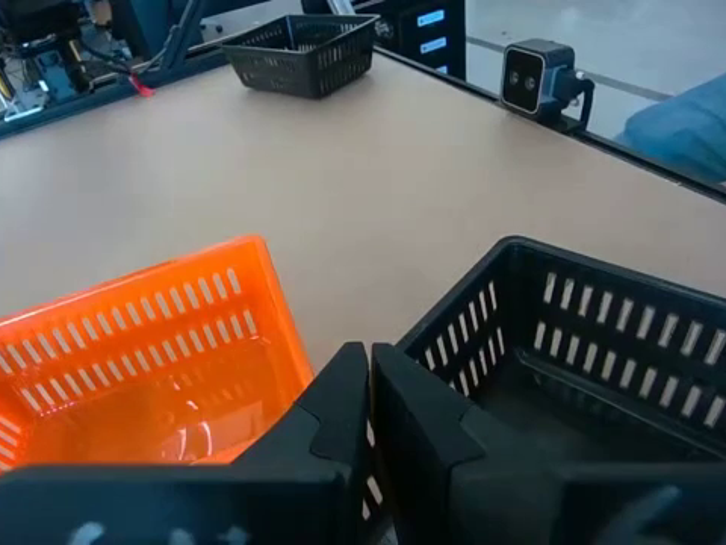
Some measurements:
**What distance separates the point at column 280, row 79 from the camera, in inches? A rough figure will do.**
Approximately 20in.

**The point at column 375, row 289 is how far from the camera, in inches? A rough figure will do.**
Roughly 11in.

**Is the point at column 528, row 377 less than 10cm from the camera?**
No

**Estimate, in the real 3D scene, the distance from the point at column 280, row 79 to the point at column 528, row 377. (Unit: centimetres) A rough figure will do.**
I get 42cm.

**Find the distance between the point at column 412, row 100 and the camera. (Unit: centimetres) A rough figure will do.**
It's about 44cm away.

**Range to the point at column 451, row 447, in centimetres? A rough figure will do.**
Roughly 6cm from the viewpoint.

